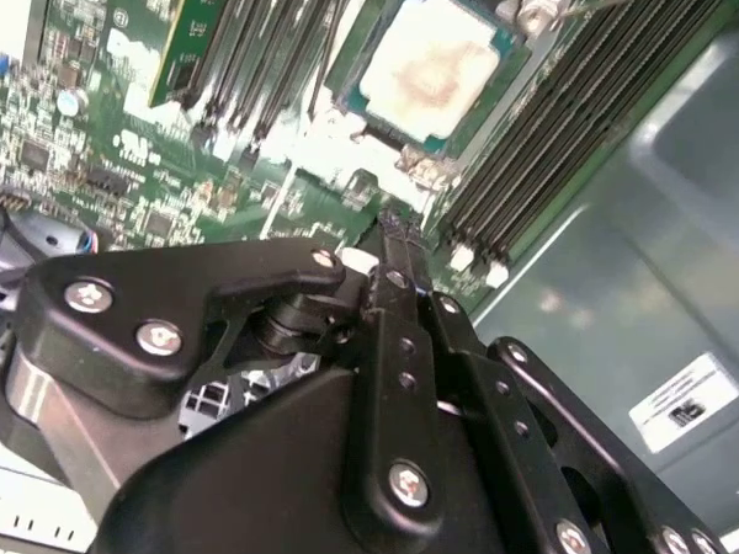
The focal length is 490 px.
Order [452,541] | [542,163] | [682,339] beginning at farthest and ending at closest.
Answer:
[542,163] → [682,339] → [452,541]

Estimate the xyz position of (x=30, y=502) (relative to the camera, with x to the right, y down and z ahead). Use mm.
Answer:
(-157, 105, 221)

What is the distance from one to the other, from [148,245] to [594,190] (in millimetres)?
211

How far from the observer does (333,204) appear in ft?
0.743

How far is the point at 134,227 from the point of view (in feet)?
0.757

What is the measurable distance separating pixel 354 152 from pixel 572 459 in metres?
0.145

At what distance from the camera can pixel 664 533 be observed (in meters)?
0.083

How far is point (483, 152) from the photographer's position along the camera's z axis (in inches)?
8.35

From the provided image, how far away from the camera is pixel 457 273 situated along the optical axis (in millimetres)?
251

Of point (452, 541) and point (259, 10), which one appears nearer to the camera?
point (452, 541)

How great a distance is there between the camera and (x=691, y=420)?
141mm

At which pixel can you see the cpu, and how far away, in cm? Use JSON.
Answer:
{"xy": [432, 62], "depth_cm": 18.4}

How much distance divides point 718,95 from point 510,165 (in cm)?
7.8

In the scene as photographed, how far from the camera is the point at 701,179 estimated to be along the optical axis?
173mm

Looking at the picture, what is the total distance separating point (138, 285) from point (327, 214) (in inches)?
6.22

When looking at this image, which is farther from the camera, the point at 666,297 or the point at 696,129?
the point at 696,129

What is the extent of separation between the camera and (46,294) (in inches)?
2.52

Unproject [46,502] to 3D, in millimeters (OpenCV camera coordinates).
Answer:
(-150, 105, 221)
